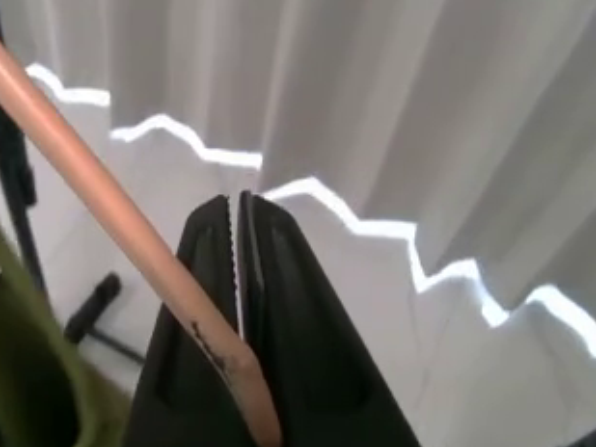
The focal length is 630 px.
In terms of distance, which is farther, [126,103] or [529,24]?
[126,103]

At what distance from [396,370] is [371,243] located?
0.32 m

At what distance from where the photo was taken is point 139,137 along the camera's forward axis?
1562 mm

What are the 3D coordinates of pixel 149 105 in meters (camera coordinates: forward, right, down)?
(1.507, -0.370, -0.295)

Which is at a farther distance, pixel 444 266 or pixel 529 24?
pixel 444 266

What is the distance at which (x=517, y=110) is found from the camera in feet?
3.73

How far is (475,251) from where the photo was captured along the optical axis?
1.40 m

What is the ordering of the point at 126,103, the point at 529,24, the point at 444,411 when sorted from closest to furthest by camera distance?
the point at 529,24, the point at 444,411, the point at 126,103

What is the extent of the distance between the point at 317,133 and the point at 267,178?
0.18 m

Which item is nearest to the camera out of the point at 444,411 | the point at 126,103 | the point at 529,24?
the point at 529,24

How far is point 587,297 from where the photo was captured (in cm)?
138.9

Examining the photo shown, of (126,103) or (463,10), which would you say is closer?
(463,10)

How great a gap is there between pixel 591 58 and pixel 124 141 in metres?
1.02

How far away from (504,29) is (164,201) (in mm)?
792

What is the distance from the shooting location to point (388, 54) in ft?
3.85

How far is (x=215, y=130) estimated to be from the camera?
4.859ft

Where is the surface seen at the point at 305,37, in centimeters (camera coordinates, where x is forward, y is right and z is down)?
(120.2, 0.9, -35.2)

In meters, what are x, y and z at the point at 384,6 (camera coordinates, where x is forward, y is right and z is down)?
(1.111, 0.142, -0.371)

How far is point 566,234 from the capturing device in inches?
49.08

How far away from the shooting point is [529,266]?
1.34 meters

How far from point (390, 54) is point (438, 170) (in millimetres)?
268

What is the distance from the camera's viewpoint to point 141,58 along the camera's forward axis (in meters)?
1.40

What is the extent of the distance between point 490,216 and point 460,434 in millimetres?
428
